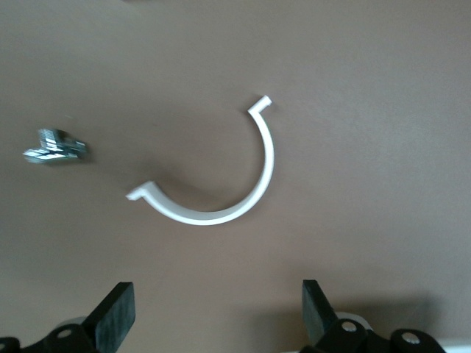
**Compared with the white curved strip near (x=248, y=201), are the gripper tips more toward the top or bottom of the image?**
The gripper tips are nearer the bottom of the image than the white curved strip near (x=248, y=201).

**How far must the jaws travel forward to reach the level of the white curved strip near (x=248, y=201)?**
0.171 meters in the pointing direction.

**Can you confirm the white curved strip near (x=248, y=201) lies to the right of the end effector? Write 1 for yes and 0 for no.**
1

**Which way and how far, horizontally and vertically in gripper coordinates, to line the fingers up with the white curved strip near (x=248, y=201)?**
It's 0.022 meters right and 0.021 meters up.

